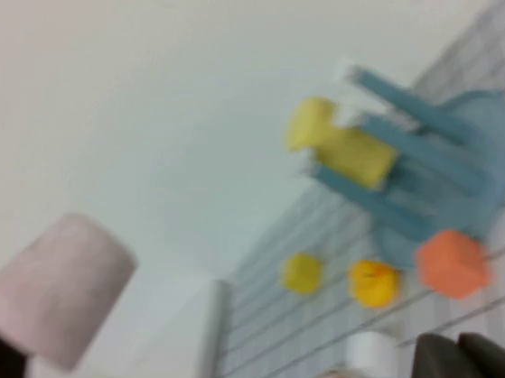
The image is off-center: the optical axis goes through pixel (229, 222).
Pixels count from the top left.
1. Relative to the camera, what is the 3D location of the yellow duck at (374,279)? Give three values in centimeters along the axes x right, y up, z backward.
(13.2, -5.1, -49.8)
